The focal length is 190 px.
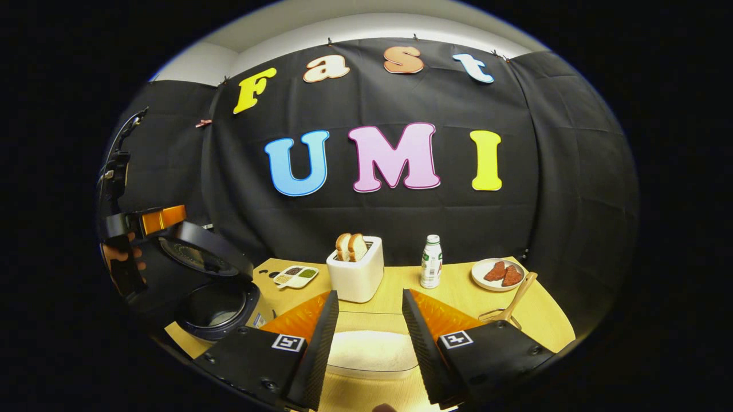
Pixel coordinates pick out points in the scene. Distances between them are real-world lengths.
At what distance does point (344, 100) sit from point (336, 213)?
1.931 ft

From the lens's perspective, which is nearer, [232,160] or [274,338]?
[274,338]

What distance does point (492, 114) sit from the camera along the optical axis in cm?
63.4

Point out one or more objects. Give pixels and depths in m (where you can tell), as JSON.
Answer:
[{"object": "wooden spoon", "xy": [515, 300]}, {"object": "chopstick holder", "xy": [493, 314], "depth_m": 0.336}, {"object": "toaster", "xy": [355, 274], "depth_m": 0.475}, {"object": "bottle", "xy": [431, 261], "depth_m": 0.520}, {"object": "rice cooker", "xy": [220, 306]}, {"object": "plate", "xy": [496, 274], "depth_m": 0.501}]

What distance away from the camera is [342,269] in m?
0.479

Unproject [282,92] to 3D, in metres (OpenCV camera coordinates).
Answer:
(-0.439, -0.679, 0.669)

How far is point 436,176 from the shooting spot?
734 millimetres

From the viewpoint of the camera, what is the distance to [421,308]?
0.104 m

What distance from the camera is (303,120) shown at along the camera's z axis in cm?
71.5

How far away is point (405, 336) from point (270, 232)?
0.771 meters

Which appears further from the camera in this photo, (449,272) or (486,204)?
(486,204)

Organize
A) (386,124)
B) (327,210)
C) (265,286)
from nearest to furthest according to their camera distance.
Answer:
1. (265,286)
2. (386,124)
3. (327,210)

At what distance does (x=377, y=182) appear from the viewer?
2.499ft

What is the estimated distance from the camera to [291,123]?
2.337 ft

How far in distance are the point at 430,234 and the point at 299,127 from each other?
814 mm

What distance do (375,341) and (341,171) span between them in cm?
70.0

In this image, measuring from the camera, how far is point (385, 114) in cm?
69.2

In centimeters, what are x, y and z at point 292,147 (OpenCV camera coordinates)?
(-34.8, -32.8, 74.4)
